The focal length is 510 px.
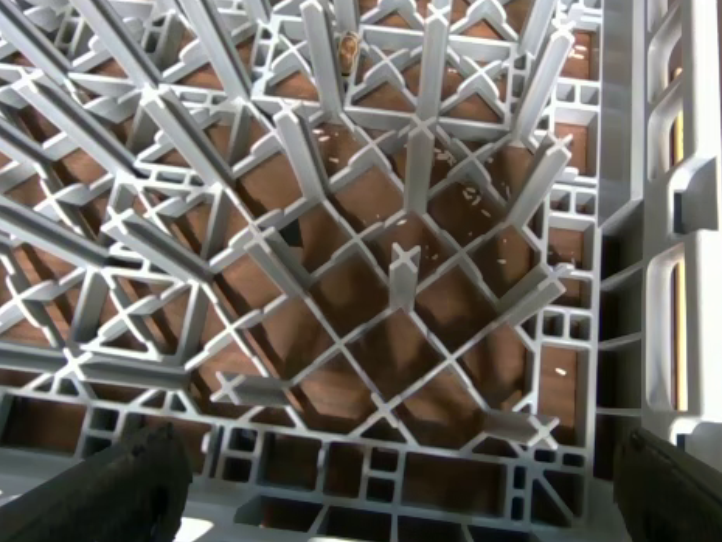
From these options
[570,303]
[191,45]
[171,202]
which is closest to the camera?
[570,303]

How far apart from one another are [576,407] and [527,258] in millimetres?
80

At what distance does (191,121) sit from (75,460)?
0.17 m

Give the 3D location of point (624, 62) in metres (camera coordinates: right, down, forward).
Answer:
(0.141, -0.111, 0.257)

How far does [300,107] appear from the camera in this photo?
286 millimetres

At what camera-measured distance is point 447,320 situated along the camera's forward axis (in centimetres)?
26.0

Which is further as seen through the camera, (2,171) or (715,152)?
(2,171)

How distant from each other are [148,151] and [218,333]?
10.9cm

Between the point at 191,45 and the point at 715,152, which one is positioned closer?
the point at 715,152

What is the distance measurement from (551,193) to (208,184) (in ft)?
0.60

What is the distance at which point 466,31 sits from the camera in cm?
30.2

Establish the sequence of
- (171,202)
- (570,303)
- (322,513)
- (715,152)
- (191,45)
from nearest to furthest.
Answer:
1. (715,152)
2. (322,513)
3. (570,303)
4. (171,202)
5. (191,45)

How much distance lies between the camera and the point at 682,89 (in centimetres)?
19.0

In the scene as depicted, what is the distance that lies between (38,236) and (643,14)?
302mm

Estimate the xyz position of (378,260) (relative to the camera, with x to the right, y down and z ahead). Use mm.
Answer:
(10, -6, 269)

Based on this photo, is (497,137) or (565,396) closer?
(565,396)

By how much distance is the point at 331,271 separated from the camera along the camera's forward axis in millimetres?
270

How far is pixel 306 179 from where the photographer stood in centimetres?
25.4

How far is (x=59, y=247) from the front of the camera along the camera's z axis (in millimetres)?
242

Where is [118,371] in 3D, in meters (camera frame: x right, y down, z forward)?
(-0.115, 0.048, 0.249)

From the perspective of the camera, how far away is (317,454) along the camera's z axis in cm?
24.8

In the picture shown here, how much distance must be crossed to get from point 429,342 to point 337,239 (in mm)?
74

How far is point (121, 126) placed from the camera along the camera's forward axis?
11.96 inches
